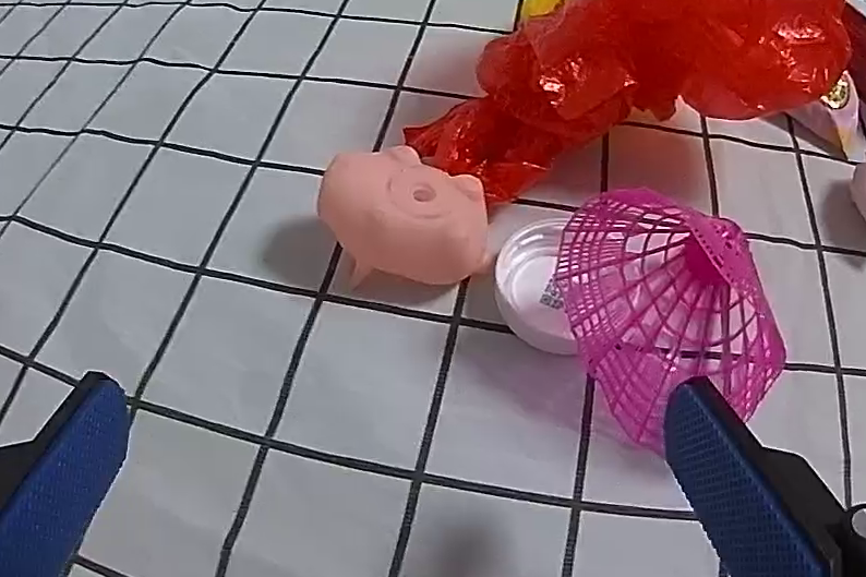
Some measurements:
Operator: Making a two-panel strip of the shuttlecock at 671,314 and the white lid at 534,281 arranged as they are in the photo, which panel goes on the left, the shuttlecock at 671,314 or the white lid at 534,281?
1) the white lid
2) the shuttlecock
Robot: 1
Operator: Keeping the shuttlecock at 671,314 visible while masking the white lid at 534,281, from which side of the image should a card slide in: left or right?
1) right
2) left
Robot: 2
